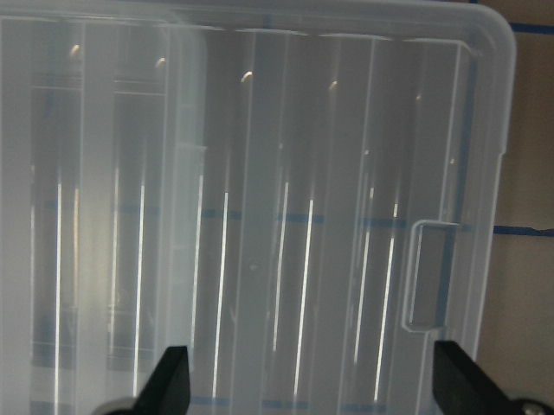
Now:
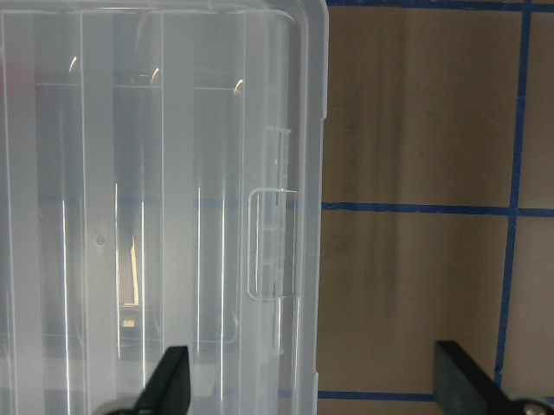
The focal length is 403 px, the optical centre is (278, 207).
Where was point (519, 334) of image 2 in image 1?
hidden
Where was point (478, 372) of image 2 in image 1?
on the gripper
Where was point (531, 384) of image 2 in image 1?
hidden
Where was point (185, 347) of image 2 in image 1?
on the gripper
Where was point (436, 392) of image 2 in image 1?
on the gripper
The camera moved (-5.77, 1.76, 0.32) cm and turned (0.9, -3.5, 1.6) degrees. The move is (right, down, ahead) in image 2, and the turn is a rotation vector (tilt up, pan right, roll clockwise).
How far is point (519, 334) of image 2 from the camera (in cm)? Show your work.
Match in image 1: hidden, so can't triangulate
Depth by eye: about 49.6 cm
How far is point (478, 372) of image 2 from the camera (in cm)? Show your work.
Match in image 1: it moves with the camera, so can't triangulate
Depth by eye: about 12.1 cm
